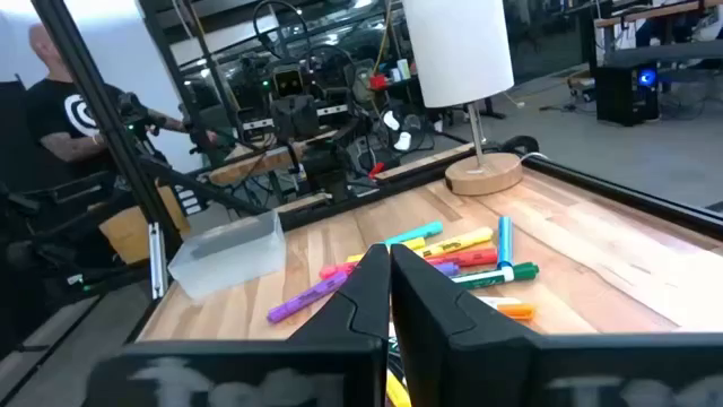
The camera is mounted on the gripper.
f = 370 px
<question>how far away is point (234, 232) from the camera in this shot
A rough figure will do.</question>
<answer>approx. 70 centimeters</answer>
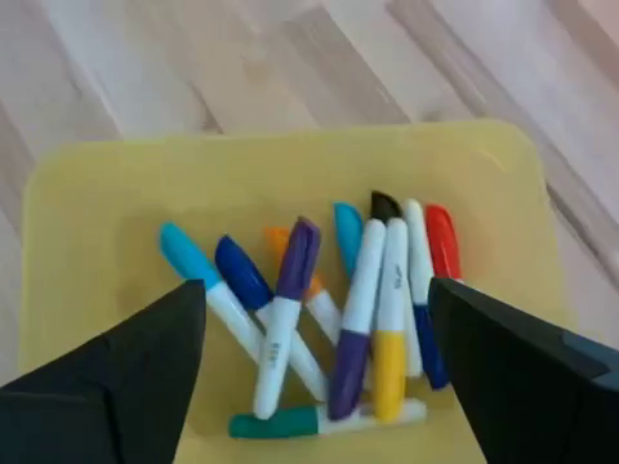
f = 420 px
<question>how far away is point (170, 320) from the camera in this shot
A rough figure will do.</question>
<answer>approx. 8 centimeters</answer>
